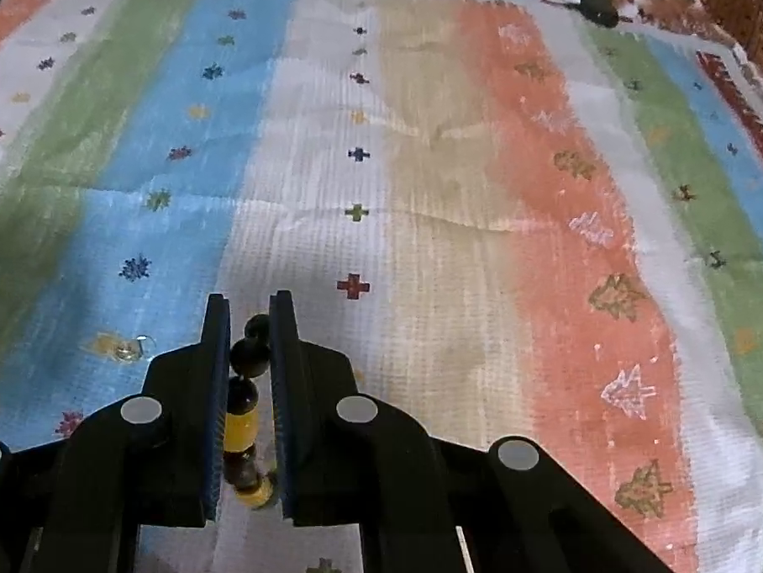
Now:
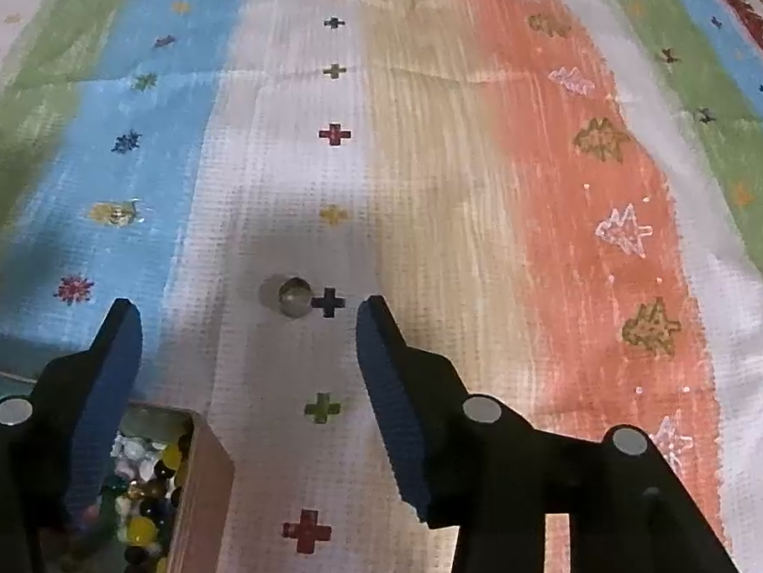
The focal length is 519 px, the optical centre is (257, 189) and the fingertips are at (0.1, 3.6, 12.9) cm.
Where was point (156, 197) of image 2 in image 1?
[164, 336]
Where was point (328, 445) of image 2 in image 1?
out of view
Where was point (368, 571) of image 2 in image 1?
out of view
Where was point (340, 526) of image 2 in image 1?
out of view
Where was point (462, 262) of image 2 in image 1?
[471, 429]
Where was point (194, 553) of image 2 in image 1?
out of view
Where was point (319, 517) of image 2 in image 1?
out of view
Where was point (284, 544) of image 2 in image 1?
out of view
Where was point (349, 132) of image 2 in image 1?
[368, 285]
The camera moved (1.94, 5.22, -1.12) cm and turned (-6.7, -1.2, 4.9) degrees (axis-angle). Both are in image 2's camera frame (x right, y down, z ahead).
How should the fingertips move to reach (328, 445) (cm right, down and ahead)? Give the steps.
Same point in image 1: out of view, so can't triangulate
Depth by eye ≈ 21.1 cm
Right of the camera ≈ 3.2 cm
Down from the camera ≈ 11.5 cm
From the fingertips = (right, down, depth) - fingertips = (3.2, 11.5, 21.1) - (0.1, 3.6, 12.9) = (3.1, 7.9, 8.2) cm
Between the fingers? no
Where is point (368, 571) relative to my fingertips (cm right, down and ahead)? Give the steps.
Same point in image 1: out of view, so can't triangulate
Depth by eye ≈ 17.0 cm
Right of the camera ≈ 4.7 cm
Down from the camera ≈ 16.0 cm
From the fingertips = (right, down, depth) - fingertips = (4.7, 16.0, 17.0) - (0.1, 3.6, 12.9) = (4.6, 12.4, 4.1) cm
Between the fingers? no
